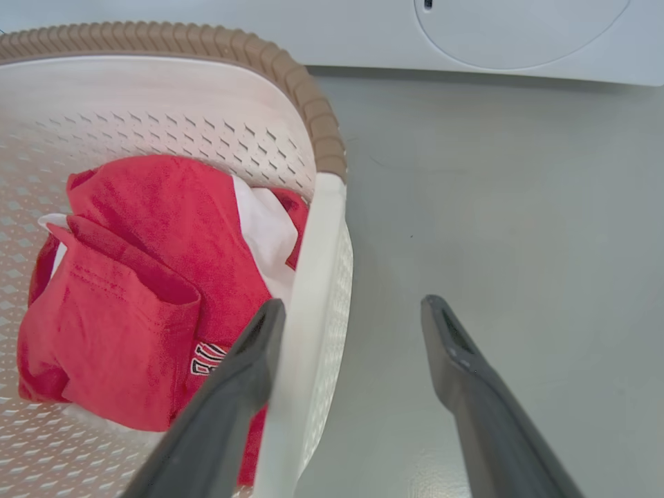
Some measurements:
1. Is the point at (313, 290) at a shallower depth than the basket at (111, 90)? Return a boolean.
true
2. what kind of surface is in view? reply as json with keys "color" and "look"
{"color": "grey", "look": "smooth and plain"}
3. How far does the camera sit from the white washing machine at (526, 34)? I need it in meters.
0.192
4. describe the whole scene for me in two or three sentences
a white perforated basket with a brown braided-look rim sits on the left, holding a crumpled red and white garment. the dark jaws of a gripper reach in from the bottom, with one of them over the basket's edge. a white appliance or panel runs along the top, and the rest is a plain grey surface.
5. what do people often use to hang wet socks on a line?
clothes pegs
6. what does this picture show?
a gripper's view of a white basket with a red and white piece of clothing inside, next to a white panel on a grey surface.
